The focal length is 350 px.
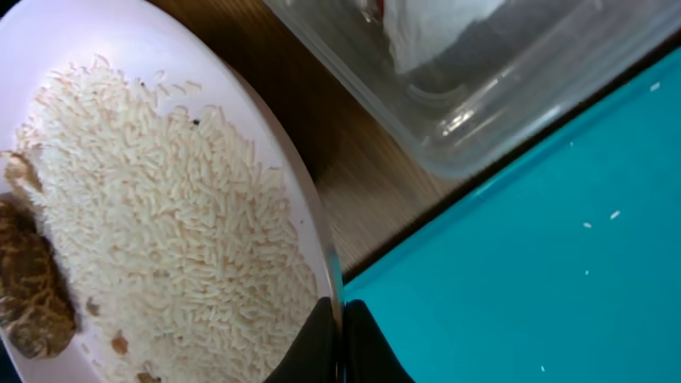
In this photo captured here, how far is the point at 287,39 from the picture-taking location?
0.25 metres

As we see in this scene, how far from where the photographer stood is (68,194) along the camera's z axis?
0.13m

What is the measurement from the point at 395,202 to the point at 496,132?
89mm

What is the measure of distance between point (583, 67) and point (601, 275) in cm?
15.2

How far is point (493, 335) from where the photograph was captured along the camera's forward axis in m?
0.29

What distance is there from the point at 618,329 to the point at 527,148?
6.49 inches

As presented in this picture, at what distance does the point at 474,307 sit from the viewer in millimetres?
284

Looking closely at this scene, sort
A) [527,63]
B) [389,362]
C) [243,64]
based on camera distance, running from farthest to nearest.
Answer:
[243,64] > [527,63] > [389,362]

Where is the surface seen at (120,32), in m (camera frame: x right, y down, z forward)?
(-0.071, -0.052, 0.110)

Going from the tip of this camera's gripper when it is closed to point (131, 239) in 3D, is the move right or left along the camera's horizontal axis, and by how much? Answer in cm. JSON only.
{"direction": "left", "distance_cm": 7.7}

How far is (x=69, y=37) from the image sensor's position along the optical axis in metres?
0.12

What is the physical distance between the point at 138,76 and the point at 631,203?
0.987ft

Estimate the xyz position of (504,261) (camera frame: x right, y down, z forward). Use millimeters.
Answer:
(126, 53, 267)

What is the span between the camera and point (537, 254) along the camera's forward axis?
0.26 metres

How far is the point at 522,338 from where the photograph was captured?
0.933 ft

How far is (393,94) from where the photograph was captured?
0.805ft

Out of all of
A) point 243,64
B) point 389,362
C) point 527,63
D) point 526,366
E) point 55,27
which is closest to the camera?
point 389,362

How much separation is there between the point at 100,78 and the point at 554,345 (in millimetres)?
347

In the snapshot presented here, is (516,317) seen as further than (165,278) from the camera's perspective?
Yes

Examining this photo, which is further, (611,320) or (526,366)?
(526,366)

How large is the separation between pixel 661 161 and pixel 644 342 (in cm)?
14.5

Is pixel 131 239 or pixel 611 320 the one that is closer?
pixel 131 239

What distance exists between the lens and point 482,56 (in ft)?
0.74

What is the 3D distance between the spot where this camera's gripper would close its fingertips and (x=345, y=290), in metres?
0.21

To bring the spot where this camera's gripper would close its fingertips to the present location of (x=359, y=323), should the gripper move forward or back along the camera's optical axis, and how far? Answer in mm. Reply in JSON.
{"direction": "back", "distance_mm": 19}

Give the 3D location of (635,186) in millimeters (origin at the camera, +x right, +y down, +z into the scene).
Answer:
(201, -4, 235)

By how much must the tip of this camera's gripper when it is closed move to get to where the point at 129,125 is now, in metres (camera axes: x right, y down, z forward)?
(-0.074, -0.058, 0.026)
